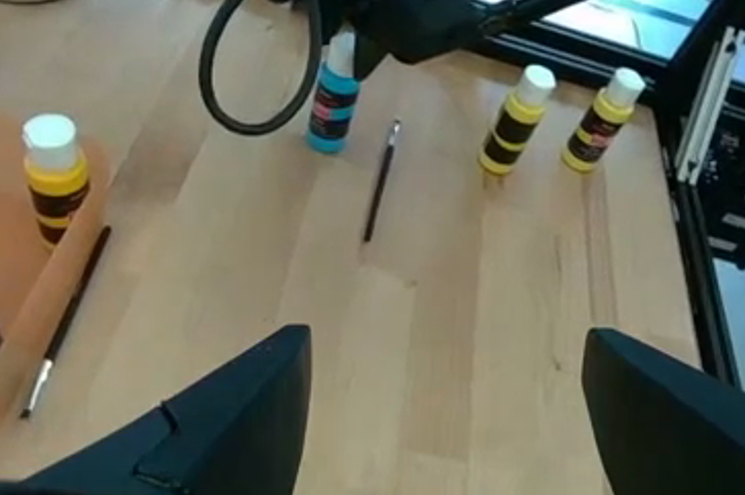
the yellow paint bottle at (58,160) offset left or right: Left 8 in
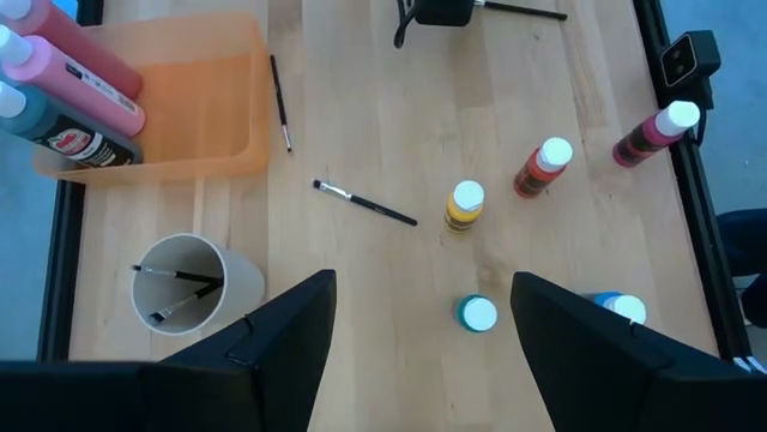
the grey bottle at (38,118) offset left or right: Left 13 in
